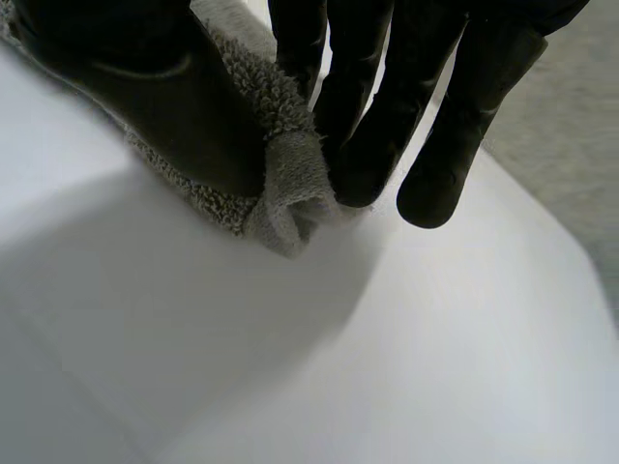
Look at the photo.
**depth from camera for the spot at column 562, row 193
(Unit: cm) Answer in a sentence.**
Seen from the camera, the spot at column 562, row 193 lies at a depth of 50.9 cm.

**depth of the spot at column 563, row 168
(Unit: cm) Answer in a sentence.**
The camera is separated from the spot at column 563, row 168 by 49.7 cm.

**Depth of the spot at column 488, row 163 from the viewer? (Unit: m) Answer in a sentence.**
The camera is separated from the spot at column 488, row 163 by 0.489 m.

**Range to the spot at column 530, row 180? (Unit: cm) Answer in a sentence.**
The spot at column 530, row 180 lies at roughly 51.9 cm from the camera.

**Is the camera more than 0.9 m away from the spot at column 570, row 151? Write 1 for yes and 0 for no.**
0

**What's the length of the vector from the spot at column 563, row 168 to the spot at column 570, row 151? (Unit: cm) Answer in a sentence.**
The estimated distance from the spot at column 570, row 151 to the spot at column 563, row 168 is 2.3 cm.

